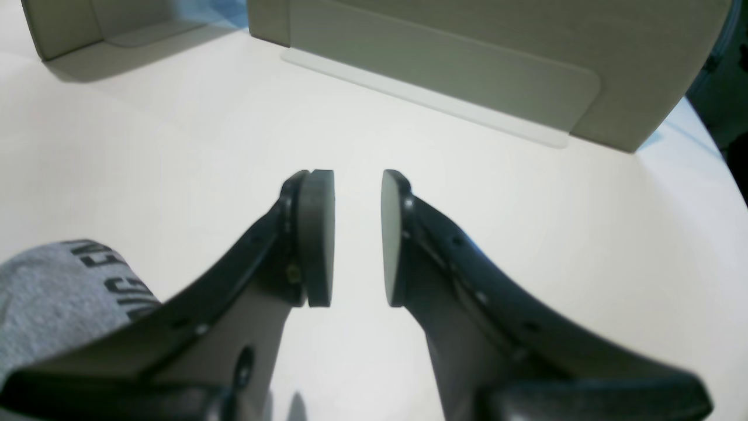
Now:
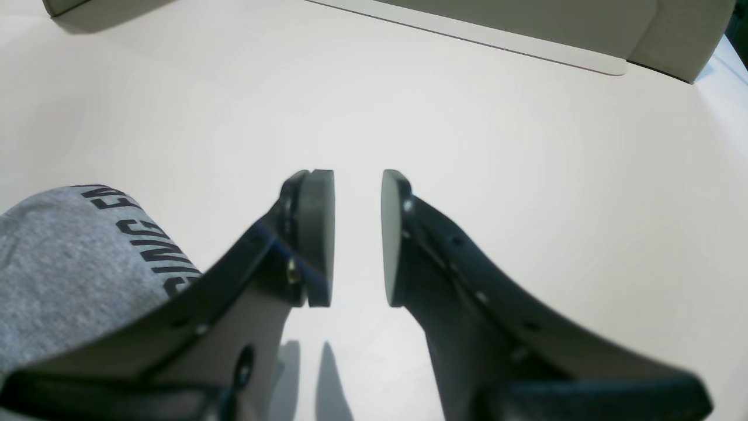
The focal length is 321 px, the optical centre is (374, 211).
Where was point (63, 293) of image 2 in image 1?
[53, 351]
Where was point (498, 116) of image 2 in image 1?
[457, 180]
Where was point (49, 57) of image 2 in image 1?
[42, 105]
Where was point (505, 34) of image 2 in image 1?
[467, 104]
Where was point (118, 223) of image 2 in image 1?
[105, 282]
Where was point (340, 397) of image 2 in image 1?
out of view
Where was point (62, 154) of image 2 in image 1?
[50, 204]
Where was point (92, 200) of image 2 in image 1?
[81, 257]
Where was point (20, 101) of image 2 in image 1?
[10, 149]
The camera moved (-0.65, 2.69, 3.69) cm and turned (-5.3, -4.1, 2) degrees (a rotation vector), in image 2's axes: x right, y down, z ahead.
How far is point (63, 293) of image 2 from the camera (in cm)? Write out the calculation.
In image 1: (53, 351)
Lens distortion: small
Corrected for the turn = (53, 351) rotated by (5.3, 4.1, -2) degrees = (110, 319)
Shift in x = 110 - 63 = 47 px
Pixels from centre = 110 - 374 = -264 px
Depth = (focal length * move right - pixels from centre * move ahead) / shift = (321 * (-0.65) - (-264) * 3.69) / 47 = (-208.65 - (-974.16)) / 47 = 765.51 / 47 = 16.3 cm
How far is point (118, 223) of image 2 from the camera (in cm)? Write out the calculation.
In image 1: (105, 282)
Lens distortion: small
Corrected for the turn = (105, 282) rotated by (5.3, 4.1, -2) degrees = (148, 257)
Shift in y = 257 - 223 = 34 px
Pixels from centre = 257 - 211 = 46 px
Depth = (focal length * move down - pixels from centre * move ahead) / shift = (321 * 2.69 - 46 * 3.69) / 34 = (863.49 - 169.74) / 34 = 693.75 / 34 = 20.4 cm
